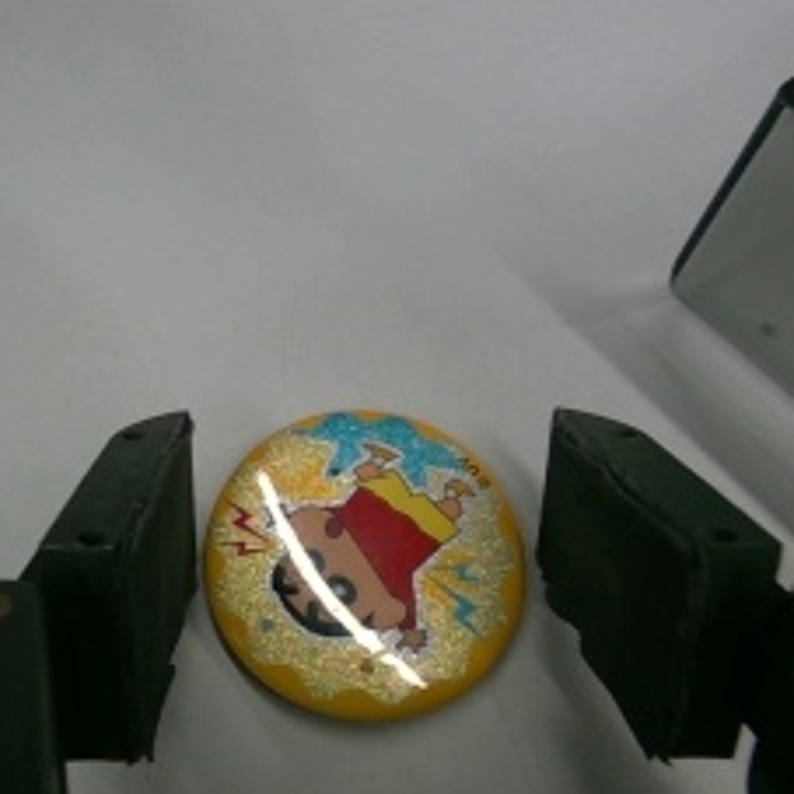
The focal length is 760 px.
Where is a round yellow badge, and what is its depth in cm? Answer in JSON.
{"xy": [362, 536], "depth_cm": 10.3}
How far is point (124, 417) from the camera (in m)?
0.120
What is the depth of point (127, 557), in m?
0.065
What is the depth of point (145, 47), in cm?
16.3
